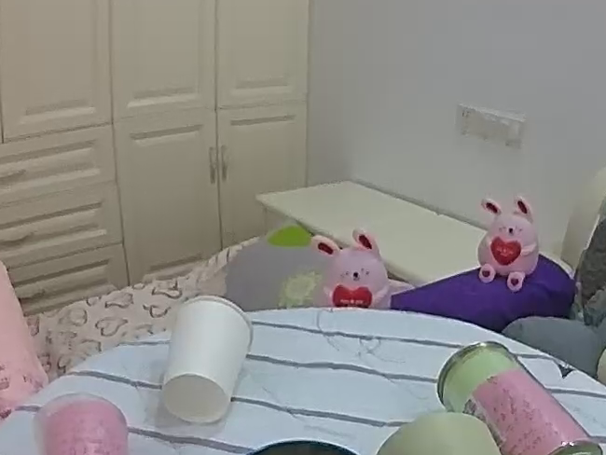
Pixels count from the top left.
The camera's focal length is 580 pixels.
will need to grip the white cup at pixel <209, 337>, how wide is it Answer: 2.3 inches.
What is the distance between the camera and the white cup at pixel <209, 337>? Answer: 17.4 inches.
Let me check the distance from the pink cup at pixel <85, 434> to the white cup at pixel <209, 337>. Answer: 5.5 inches.
